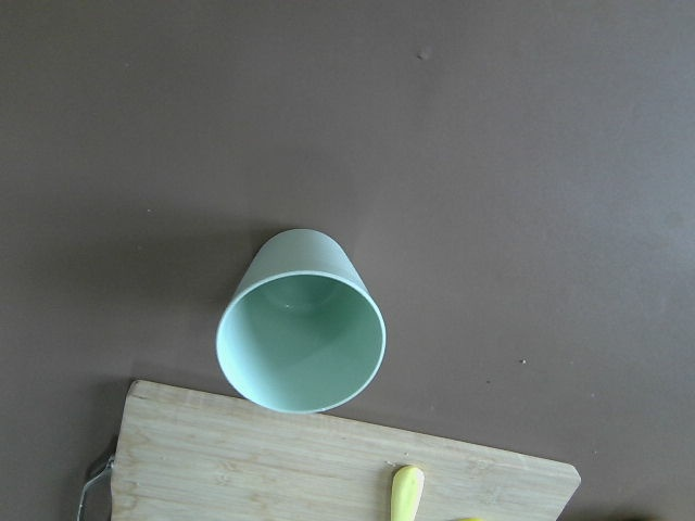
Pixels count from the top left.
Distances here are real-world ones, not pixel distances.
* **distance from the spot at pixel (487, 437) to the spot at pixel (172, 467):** 22 cm.
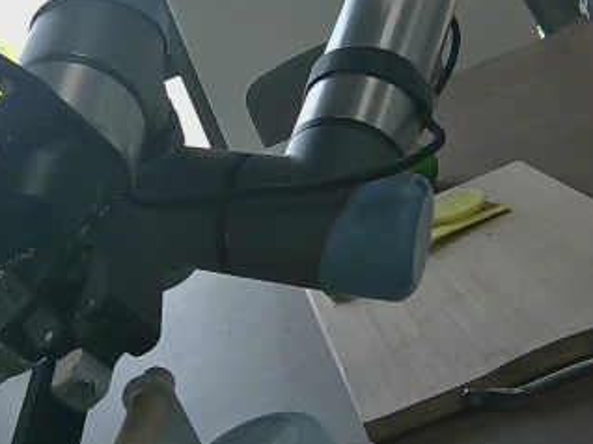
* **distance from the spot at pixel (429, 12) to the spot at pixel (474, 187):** 30 cm.
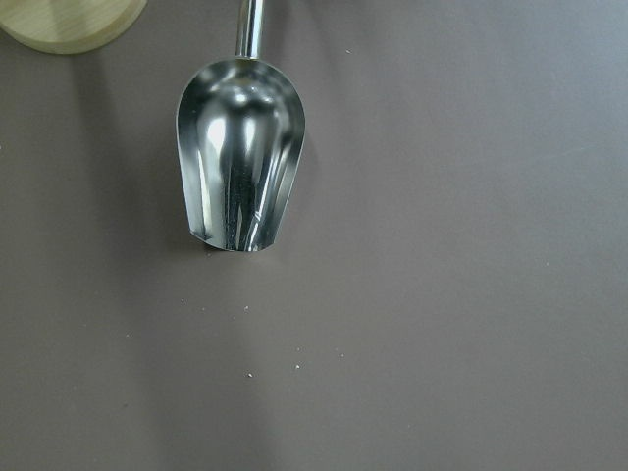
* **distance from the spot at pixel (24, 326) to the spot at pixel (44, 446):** 10 cm.
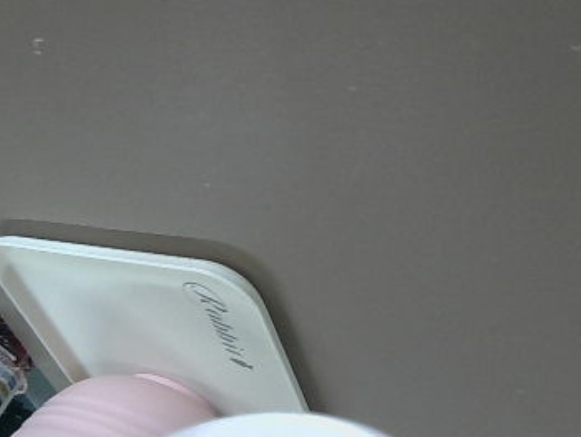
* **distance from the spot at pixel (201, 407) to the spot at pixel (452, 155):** 31 cm.
